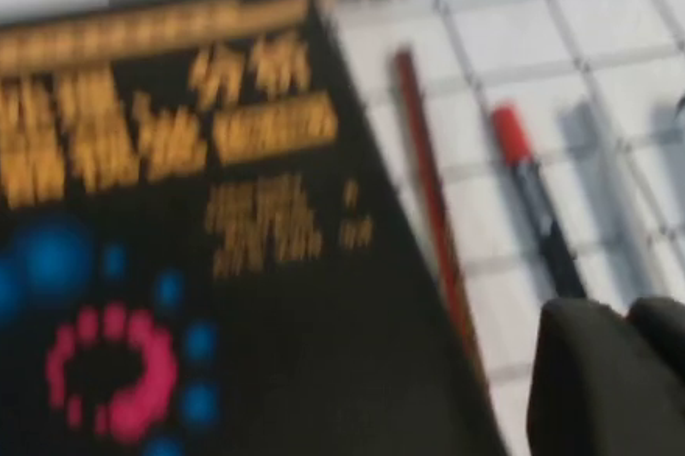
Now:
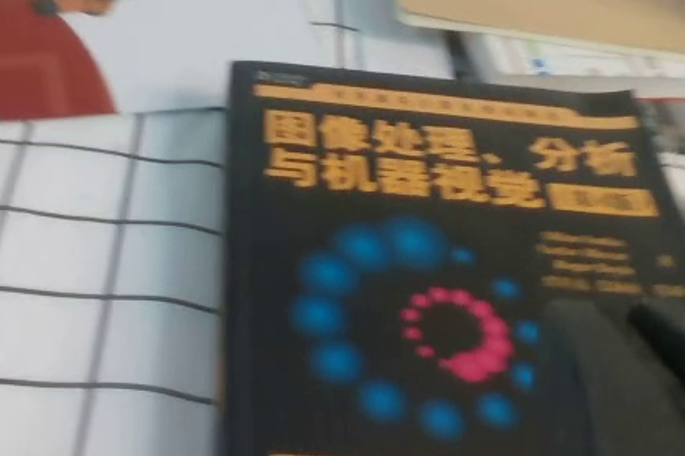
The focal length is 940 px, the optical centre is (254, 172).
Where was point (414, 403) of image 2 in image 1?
out of view
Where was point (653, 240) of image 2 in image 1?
[334, 162]
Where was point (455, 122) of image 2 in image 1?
[91, 62]
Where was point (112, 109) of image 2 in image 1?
out of view
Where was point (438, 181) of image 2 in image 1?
[76, 160]
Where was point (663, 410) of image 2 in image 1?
on the gripper
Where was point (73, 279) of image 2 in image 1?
out of view
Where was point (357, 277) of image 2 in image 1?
out of view
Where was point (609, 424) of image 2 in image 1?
on the gripper
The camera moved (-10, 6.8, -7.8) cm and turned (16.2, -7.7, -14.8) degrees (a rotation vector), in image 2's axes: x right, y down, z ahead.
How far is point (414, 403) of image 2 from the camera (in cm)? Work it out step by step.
Same point in image 1: out of view, so can't triangulate
Depth: about 30.9 cm
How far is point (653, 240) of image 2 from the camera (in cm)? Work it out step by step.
Same point in image 1: (334, 162)
Lens distortion: small
With the camera's turn undone = (334, 162) rotated by (-16.2, 7.7, 14.8) degrees = (433, 474)
Shift in y = 474 - 240 = 234 px
Pixels from centre = 474 - 172 = 302 px
Depth = (focal length * move down - pixels from centre * move ahead) / shift = (940 * 6.8 - 302 * (-7.8)) / 234 = (6392 - (-2355.6)) / 234 = 8747.6 / 234 = 37.4 cm
